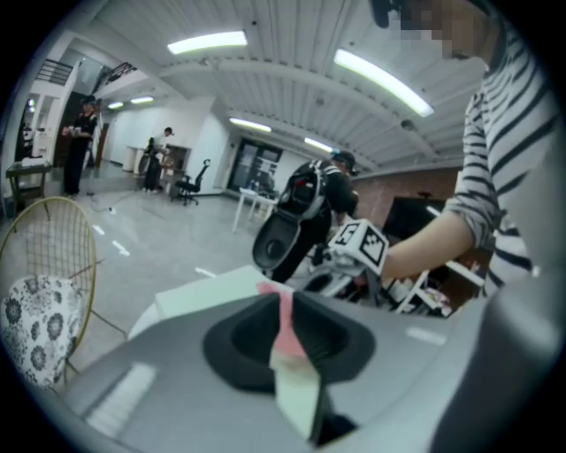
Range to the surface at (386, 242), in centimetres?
19.0 centimetres
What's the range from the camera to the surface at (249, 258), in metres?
1.733 metres
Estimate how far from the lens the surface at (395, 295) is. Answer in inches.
65.7 inches
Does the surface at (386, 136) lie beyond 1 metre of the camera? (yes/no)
Yes
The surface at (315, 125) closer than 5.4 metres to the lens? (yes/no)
Yes
